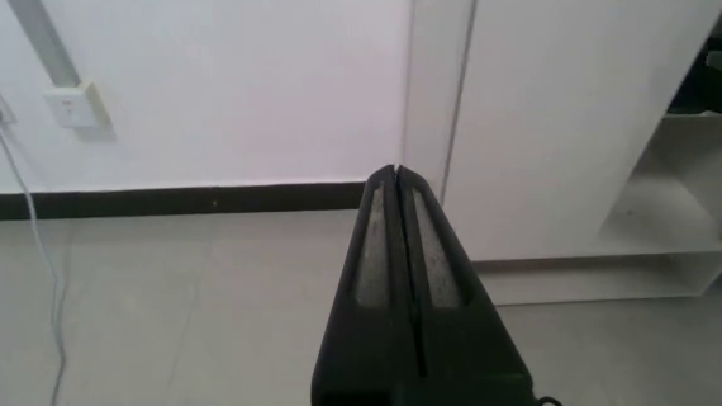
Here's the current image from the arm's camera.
Measured from the camera, the surface at (533,350) sits behind the surface at (560,141) by 18.6 centimetres.
The actual distance between the surface at (533,350) and the surface at (698,374) is close to 26.6 centimetres.
The camera is separated from the surface at (671,34) by 40.6 centimetres.
The surface at (698,374) has a depth from the camera of 65.8 centimetres.
In this photo, of the surface at (587,273) and the surface at (578,194), the more distant one is the surface at (587,273).
A straight line from the surface at (578,194) to the surface at (19,331) would be 90.0 centimetres long.
